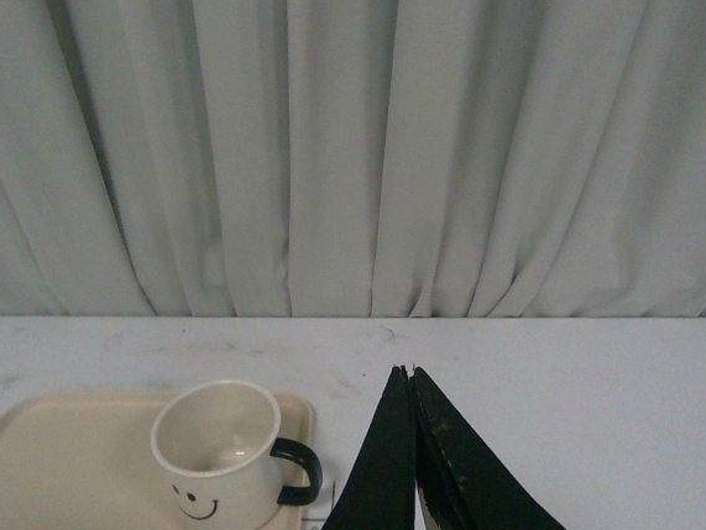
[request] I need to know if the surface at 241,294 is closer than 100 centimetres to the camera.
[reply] yes
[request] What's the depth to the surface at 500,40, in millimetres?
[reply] The camera is 443 millimetres from the surface at 500,40.
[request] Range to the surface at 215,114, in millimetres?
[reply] About 459 millimetres.
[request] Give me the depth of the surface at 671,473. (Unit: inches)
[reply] Roughly 17.0 inches from the viewpoint.
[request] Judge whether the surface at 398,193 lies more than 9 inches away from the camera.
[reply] yes
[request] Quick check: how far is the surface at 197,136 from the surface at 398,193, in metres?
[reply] Around 0.209 metres.
